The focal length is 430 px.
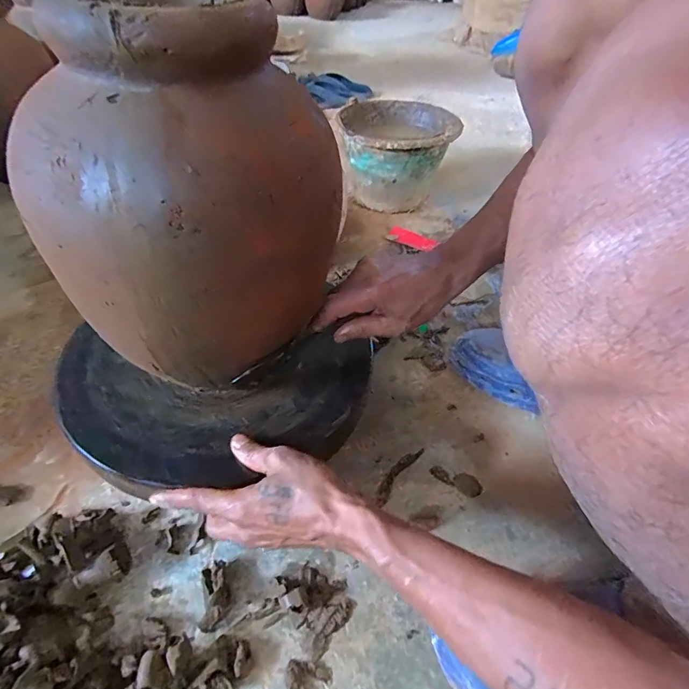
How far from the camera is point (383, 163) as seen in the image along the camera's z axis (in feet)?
2.655

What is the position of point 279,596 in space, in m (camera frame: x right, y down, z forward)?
(-0.059, 0.228, 0.386)

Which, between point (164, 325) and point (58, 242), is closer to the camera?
point (58, 242)

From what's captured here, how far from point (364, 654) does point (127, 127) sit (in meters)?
0.438

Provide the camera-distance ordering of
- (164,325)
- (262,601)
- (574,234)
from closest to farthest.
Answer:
(574,234)
(164,325)
(262,601)

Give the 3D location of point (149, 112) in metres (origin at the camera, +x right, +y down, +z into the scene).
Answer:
(-0.113, -0.134, 0.247)

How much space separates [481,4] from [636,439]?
227.5 cm

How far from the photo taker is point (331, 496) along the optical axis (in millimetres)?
335

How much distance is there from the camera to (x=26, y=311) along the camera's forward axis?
0.640 meters

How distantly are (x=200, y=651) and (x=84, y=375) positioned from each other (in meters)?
0.288

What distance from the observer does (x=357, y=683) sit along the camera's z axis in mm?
356

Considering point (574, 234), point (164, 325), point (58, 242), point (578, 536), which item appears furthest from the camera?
point (578, 536)

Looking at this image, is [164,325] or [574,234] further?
[164,325]

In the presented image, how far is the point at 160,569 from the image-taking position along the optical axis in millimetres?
411

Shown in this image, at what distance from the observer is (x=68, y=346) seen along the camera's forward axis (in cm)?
48.1

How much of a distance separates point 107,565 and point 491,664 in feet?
1.091

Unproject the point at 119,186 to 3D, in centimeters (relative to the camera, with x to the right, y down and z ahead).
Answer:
(-13.1, -9.2, 24.8)

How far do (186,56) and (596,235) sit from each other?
0.812 feet

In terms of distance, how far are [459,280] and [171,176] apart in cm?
27.8

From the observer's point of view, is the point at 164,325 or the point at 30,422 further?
the point at 30,422

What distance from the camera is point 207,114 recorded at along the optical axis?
0.255 meters

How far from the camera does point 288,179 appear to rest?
0.282 metres

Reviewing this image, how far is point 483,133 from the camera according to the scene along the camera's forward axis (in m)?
1.216
